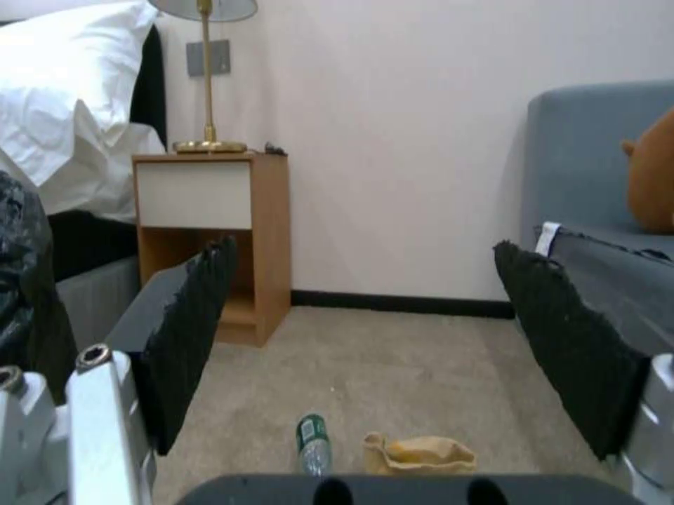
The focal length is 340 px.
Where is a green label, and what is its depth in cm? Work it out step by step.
Pixel: (309, 430)
Edge pixels: (296, 435), (326, 428)
Size in the image = √((326 − 296)² + (435 − 428)²) = 31 px
Real size ≈ 5.7 cm
Distance from the camera = focal length × real size / size in the image = 340 × 5.7 / 31 = 62.5 cm
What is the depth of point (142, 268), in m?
1.071
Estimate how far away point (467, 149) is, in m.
1.185
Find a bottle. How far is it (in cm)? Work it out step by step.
Pixel: (314, 449)
Edge pixels: (297, 446), (329, 442)
Size in the image = √((329 − 297)² + (446 − 442)²) = 32 px
Real size ≈ 5.8 cm
Distance from the camera = focal length × real size / size in the image = 340 × 5.8 / 32 = 61.6 cm
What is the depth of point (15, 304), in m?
0.190
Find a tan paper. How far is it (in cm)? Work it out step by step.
Pixel: (425, 454)
Edge pixels: (363, 453), (474, 455)
Size in the image = √((474 − 363)² + (455 − 453)²) = 111 px
Real size ≈ 18.6 cm
Distance from the camera = focal length × real size / size in the image = 340 × 18.6 / 111 = 57.0 cm
